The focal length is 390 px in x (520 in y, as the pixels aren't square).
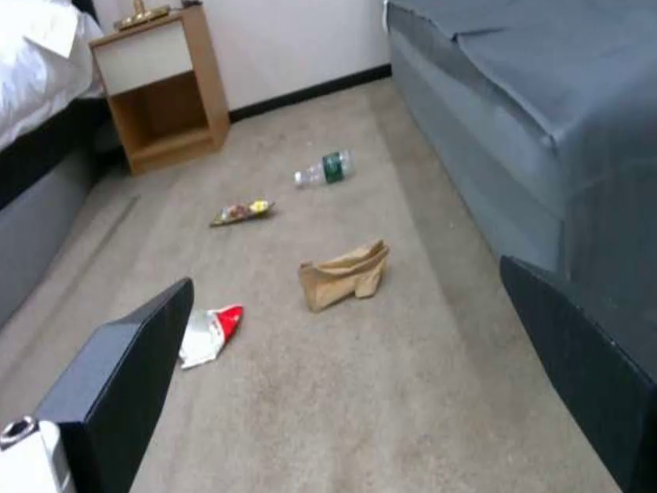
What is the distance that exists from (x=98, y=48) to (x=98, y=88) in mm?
122

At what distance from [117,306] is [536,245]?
3.030 ft

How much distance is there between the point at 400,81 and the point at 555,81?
100.2cm

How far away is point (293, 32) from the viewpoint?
1788mm

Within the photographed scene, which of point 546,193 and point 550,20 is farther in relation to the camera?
point 550,20

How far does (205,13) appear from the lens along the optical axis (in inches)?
68.44

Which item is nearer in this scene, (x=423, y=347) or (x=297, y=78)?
(x=423, y=347)

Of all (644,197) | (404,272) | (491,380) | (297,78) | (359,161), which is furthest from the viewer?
(297,78)

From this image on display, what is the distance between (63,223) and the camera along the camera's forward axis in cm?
133.6

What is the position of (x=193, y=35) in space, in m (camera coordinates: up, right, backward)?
(0.648, -0.554, -1.548)

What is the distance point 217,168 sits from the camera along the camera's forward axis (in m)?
1.504

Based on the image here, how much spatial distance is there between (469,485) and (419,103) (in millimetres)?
849

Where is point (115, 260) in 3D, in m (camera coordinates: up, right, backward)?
(-0.032, -0.637, -1.136)

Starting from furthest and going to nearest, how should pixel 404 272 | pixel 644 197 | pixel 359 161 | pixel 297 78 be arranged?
pixel 297 78, pixel 359 161, pixel 404 272, pixel 644 197

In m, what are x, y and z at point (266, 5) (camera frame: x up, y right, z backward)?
(0.827, -0.283, -1.741)

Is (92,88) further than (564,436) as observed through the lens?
Yes

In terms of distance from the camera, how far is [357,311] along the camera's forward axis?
74.9cm

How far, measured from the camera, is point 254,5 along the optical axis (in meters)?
1.738

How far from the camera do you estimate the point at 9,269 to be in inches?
40.97

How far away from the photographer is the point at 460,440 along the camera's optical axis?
0.525 meters

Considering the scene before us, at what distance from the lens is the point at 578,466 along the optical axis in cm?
47.1

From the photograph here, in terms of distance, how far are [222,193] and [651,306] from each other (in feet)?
3.778

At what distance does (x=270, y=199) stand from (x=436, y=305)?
640 mm
